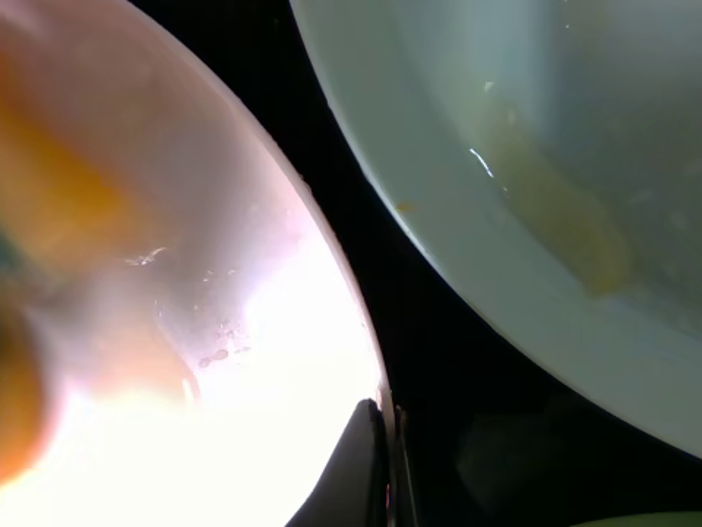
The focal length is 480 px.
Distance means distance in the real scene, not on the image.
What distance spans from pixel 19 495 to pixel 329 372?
10.6 cm

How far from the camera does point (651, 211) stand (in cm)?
7.9

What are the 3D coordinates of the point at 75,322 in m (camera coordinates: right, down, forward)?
(-0.074, 0.016, 0.130)

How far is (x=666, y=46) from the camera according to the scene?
2.75 inches

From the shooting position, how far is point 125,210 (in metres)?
0.12

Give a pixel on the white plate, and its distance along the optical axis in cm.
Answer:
(250,294), 11.3 cm

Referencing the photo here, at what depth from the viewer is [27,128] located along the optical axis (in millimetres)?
116

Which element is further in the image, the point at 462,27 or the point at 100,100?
the point at 100,100

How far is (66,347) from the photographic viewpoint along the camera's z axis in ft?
0.43

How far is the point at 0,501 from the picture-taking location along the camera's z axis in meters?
0.14

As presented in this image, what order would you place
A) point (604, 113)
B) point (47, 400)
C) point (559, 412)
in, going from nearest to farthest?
point (604, 113) → point (559, 412) → point (47, 400)

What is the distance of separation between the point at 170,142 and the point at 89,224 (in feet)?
0.11

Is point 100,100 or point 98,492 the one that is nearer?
point 100,100

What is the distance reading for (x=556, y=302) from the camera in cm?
8.8

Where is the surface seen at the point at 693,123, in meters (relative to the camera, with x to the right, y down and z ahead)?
(0.055, -0.022, 0.072)

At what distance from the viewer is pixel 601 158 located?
0.08 meters

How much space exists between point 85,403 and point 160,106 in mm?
85

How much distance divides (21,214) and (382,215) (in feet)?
0.31
